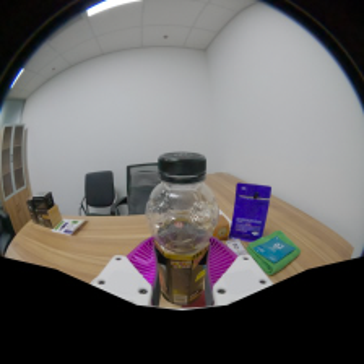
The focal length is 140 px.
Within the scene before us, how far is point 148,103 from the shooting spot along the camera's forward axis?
1516mm

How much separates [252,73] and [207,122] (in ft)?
3.159

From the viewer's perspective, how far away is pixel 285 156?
71.8 cm

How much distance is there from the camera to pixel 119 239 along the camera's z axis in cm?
45.5

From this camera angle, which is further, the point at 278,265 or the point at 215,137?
the point at 215,137

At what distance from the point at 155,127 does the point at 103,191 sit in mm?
955

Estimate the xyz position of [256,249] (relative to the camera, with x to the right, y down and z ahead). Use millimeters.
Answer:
(216, 202, 343)

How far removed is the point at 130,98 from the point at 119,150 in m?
0.676

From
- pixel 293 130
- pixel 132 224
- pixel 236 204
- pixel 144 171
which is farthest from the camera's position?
pixel 144 171

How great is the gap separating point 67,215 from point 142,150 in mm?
1205

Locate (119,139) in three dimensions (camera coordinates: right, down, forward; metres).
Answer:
(-0.770, -0.513, 1.550)

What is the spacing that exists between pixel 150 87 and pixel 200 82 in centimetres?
67.6

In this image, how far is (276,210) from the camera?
2.030 ft

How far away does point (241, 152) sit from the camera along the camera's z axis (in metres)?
1.218

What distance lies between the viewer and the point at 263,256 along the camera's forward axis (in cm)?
30.6

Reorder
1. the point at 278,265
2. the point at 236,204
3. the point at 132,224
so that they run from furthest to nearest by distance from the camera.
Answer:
the point at 132,224 → the point at 236,204 → the point at 278,265

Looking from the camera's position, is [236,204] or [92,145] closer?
[236,204]

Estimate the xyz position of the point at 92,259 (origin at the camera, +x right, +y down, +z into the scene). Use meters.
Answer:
(-0.292, 0.250, 0.329)

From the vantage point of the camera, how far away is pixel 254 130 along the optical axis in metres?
0.989

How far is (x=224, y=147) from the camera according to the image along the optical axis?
1.515 metres

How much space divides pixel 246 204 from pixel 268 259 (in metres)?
0.203

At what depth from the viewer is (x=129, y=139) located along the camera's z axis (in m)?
1.575

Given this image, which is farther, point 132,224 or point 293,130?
point 293,130
